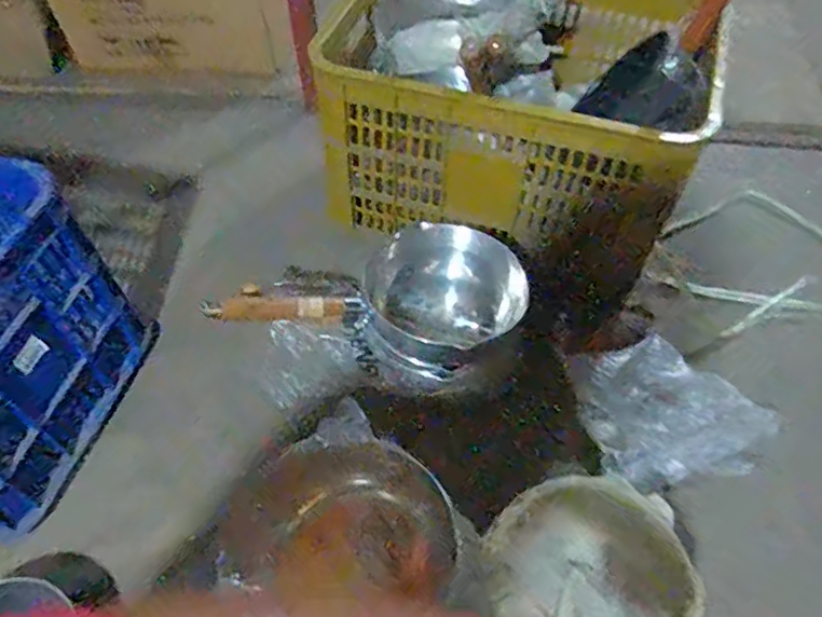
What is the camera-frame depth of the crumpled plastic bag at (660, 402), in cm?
85.4
